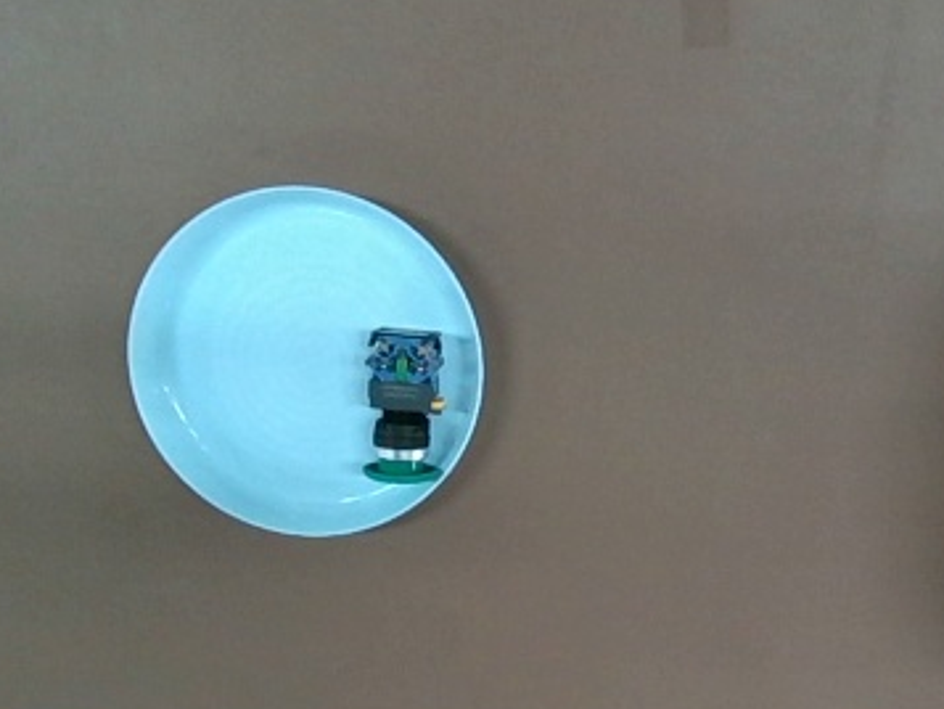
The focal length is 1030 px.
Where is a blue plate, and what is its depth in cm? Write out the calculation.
Pixel: (231, 400)
Endpoints: (128, 361), (482, 361)
Size in pixels = 482 − 128 = 354 px
Physical size ≈ 18.5 cm
Depth = focal length × physical size / size in pixels = 1030 × 18.5 / 354 = 53.8 cm
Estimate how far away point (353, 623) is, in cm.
58.3
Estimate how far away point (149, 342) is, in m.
0.536
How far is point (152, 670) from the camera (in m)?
0.589
